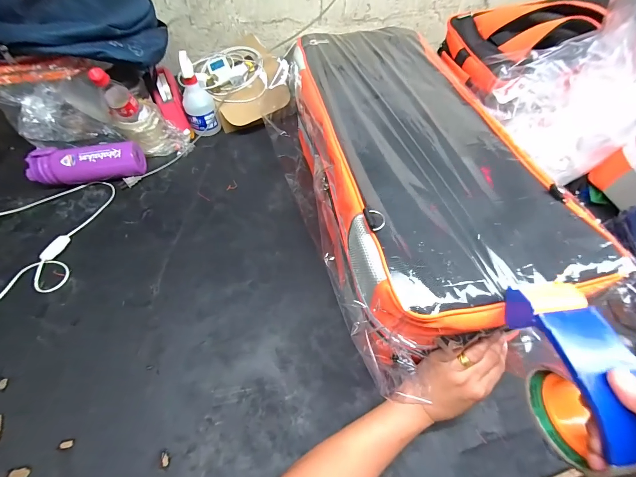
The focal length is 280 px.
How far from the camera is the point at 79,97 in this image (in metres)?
0.643

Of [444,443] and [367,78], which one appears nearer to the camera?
[444,443]

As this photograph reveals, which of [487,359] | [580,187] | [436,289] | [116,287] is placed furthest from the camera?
[580,187]

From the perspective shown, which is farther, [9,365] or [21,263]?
[21,263]

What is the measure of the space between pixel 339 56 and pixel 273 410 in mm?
658

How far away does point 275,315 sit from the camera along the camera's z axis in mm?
520

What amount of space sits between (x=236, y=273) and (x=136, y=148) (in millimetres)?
412

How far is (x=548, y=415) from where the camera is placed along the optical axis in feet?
0.912

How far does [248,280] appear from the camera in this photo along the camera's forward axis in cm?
56.4

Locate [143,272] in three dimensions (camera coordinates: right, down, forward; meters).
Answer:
(-0.343, 0.066, 0.558)

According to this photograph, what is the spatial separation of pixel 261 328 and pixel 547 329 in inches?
15.94

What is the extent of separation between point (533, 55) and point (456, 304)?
2.109 ft

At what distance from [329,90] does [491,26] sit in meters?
0.567

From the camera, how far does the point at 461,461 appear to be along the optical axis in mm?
399

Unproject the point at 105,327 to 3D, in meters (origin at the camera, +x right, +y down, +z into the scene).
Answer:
(-0.369, 0.154, 0.493)

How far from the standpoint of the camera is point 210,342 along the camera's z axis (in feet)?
1.566

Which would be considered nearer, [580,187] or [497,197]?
[497,197]

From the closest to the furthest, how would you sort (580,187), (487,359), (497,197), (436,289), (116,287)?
1. (436,289)
2. (487,359)
3. (497,197)
4. (116,287)
5. (580,187)

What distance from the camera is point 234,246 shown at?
60.9 cm

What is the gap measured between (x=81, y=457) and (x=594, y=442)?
0.595 meters

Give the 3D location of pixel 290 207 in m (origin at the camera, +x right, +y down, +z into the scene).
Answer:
(-0.065, -0.073, 0.656)

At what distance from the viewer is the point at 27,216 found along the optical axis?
63.3cm

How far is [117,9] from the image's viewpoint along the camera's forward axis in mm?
650
